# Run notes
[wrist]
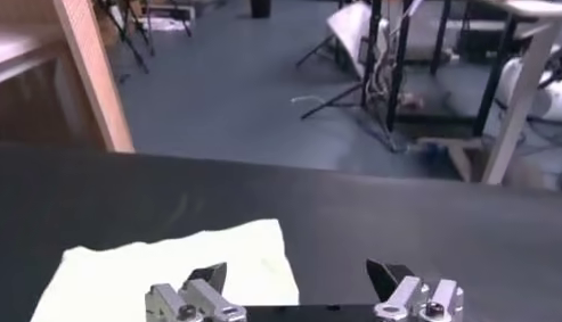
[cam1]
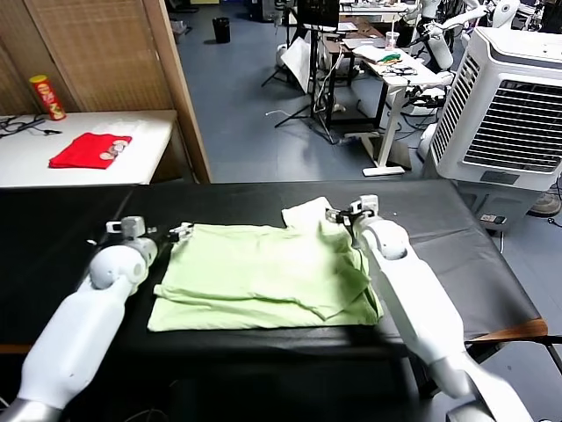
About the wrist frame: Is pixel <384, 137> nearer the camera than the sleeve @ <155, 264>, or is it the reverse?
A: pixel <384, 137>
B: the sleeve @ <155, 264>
B
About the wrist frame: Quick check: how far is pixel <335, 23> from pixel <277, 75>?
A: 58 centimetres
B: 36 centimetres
A
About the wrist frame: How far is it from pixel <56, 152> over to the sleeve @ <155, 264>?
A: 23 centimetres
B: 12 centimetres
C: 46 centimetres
A
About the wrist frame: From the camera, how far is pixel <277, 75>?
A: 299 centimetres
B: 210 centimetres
A
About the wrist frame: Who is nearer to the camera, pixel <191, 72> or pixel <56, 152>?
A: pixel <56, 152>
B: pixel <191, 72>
A
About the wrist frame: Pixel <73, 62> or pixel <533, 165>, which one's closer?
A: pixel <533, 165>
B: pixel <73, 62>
B
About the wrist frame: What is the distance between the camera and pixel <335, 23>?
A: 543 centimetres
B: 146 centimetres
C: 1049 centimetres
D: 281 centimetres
D
